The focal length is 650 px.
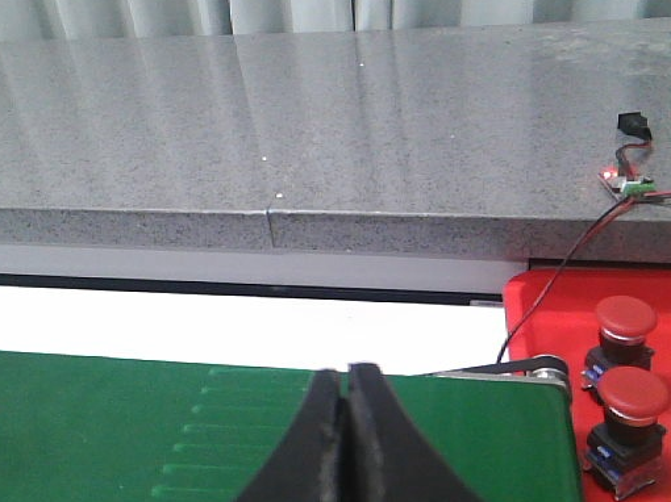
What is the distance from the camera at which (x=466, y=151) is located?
0.619 metres

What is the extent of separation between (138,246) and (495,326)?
0.328 meters

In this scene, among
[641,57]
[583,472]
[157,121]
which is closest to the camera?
[583,472]

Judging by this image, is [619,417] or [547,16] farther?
[547,16]

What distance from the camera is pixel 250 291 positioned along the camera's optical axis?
2.034 ft

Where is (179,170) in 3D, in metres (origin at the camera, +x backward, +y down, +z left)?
(-0.639, -0.080, 0.154)

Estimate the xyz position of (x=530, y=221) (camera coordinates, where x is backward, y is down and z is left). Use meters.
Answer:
(-0.507, -0.023, -0.153)

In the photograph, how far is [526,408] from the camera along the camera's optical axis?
0.373 metres

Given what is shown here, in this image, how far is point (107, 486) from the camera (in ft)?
1.166

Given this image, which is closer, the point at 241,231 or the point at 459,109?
the point at 241,231

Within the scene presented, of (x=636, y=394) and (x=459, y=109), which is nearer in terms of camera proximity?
(x=636, y=394)

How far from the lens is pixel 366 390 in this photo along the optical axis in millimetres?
102

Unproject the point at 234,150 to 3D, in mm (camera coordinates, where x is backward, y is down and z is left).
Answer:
(-670, -104, 104)

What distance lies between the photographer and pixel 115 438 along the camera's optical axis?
0.384m

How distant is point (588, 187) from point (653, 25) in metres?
0.552

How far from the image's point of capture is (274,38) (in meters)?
1.057

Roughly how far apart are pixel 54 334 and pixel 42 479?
0.250 metres

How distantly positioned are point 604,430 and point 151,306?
1.330 ft

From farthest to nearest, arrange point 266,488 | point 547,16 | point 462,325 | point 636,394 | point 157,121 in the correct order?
1. point 547,16
2. point 157,121
3. point 462,325
4. point 636,394
5. point 266,488

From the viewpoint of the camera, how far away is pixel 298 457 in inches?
3.29

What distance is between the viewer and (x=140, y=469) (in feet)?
1.190

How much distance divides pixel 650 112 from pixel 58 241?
0.600m

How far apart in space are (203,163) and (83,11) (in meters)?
0.668
